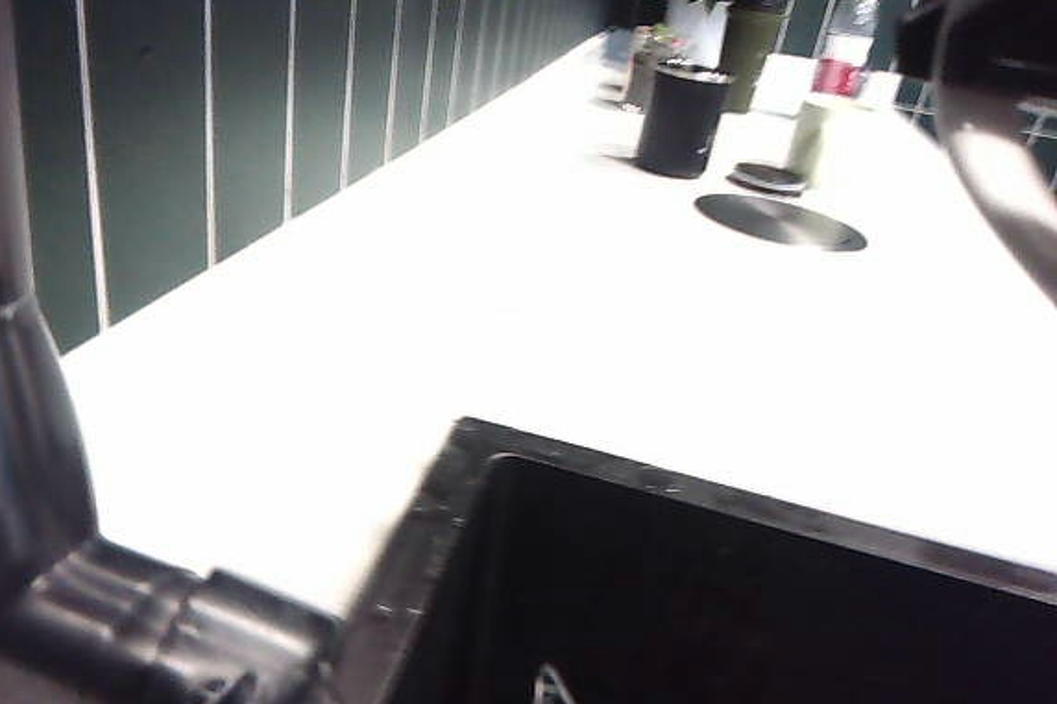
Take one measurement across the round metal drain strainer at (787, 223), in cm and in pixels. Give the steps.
True size ≈ 15.8 cm
Edges: (695, 205), (865, 239)
Apparent size = sqrt((865 - 695)^2 + (239 - 205)^2) = 173 px
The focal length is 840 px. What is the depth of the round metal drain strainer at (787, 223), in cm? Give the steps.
Distance = focal length * true size / apparent size = 840 * 15.8 / 173 = 76.7 cm
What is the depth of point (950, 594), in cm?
36.1
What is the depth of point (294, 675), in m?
0.152
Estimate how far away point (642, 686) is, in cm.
41.3
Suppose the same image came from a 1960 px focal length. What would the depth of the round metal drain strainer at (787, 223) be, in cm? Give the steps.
Distance = focal length * true size / apparent size = 1960 * 15.8 / 173 = 179.0 cm
